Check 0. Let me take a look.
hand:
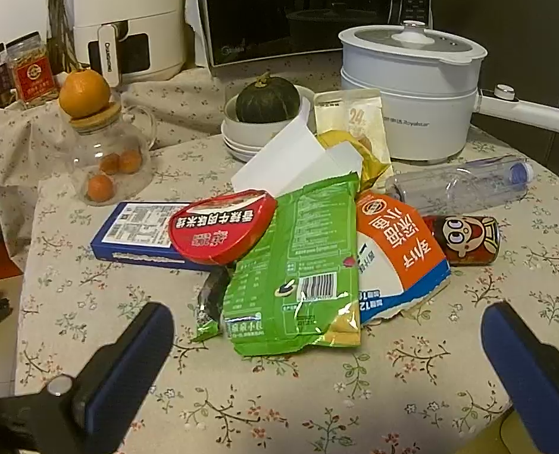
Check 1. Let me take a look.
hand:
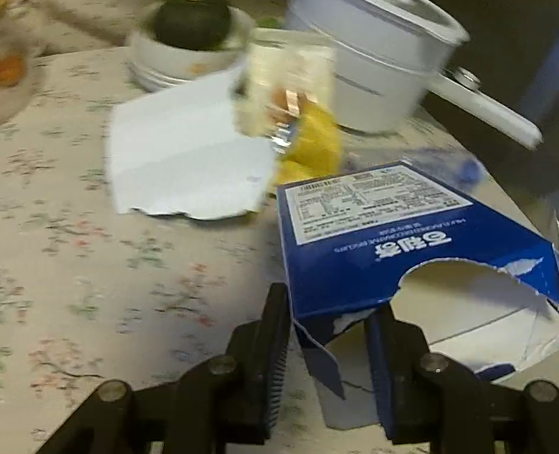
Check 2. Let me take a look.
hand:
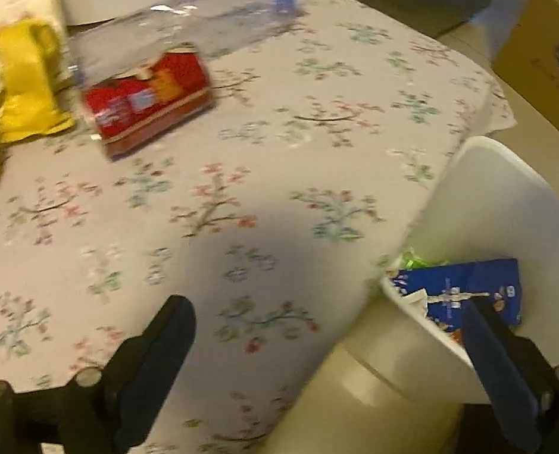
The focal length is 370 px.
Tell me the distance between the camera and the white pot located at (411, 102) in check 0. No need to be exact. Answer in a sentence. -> The estimated depth of the white pot located at (411, 102) in check 0 from the camera is 46 centimetres.
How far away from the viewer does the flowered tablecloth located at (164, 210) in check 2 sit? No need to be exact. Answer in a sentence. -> The distance from the camera to the flowered tablecloth located at (164, 210) in check 2 comes out to 22 centimetres.
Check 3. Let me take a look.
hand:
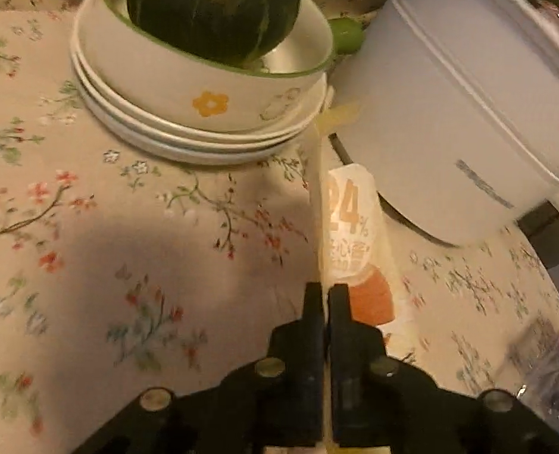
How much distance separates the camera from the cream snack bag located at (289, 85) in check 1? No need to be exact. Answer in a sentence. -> Relative to the camera, the cream snack bag located at (289, 85) in check 1 sits at a depth of 37 centimetres.
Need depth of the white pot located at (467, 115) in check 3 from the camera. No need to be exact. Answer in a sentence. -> The camera is separated from the white pot located at (467, 115) in check 3 by 19 centimetres.
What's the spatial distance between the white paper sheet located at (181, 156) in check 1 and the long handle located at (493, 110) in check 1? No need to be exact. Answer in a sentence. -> The estimated distance from the long handle located at (493, 110) in check 1 to the white paper sheet located at (181, 156) in check 1 is 44 centimetres.
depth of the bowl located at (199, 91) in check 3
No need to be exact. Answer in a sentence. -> The camera is separated from the bowl located at (199, 91) in check 3 by 15 centimetres.
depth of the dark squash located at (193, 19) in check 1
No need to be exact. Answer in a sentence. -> The camera sees the dark squash located at (193, 19) in check 1 at a depth of 35 centimetres.
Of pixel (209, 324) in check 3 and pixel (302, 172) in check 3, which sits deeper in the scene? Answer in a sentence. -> Between pixel (209, 324) in check 3 and pixel (302, 172) in check 3, the object deeper in the scene is pixel (302, 172) in check 3.
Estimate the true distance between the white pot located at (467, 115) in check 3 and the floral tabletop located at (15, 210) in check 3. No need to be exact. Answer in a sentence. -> As the crow flies, the white pot located at (467, 115) in check 3 to the floral tabletop located at (15, 210) in check 3 is 25 centimetres.
